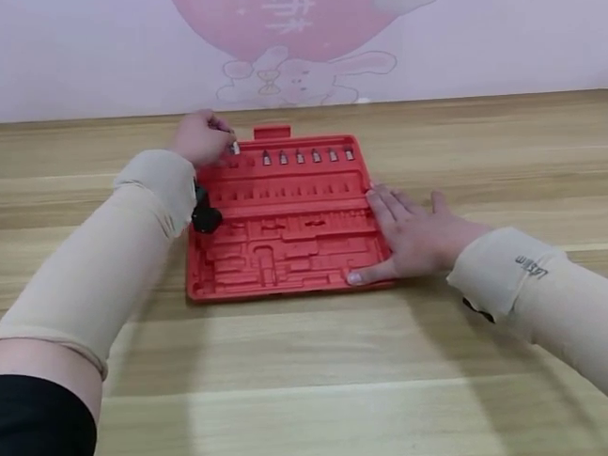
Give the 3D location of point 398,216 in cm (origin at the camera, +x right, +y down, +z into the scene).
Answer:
(10.4, -1.5, 52.4)

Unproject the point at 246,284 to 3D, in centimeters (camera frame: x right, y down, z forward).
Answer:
(-6.3, 6.8, 49.2)

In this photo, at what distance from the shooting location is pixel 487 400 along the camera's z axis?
1.492 ft

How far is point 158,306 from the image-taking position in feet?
1.597

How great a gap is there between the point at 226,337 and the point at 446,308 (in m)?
0.234

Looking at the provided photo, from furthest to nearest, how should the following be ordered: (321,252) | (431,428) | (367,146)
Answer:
1. (367,146)
2. (321,252)
3. (431,428)

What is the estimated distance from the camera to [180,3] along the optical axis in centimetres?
47.6

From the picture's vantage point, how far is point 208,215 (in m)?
0.478

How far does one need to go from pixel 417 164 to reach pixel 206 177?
274 millimetres

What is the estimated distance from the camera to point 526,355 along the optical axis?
1.580ft

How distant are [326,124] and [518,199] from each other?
0.889 ft

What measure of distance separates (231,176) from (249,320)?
208mm

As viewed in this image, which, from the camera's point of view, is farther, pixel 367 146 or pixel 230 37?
pixel 367 146

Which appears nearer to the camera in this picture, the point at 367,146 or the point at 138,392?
the point at 138,392

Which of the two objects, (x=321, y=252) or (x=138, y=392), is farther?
(x=321, y=252)

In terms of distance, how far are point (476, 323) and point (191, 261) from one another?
309 millimetres

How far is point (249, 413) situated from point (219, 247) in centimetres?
19.1

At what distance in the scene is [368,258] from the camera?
0.532 m

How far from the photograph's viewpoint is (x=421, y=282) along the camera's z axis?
520 mm

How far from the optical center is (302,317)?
490 millimetres

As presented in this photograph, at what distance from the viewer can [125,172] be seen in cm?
41.1

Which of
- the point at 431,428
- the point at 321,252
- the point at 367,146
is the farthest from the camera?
the point at 367,146

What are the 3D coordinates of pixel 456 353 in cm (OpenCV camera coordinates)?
(14.8, 13.7, 47.6)
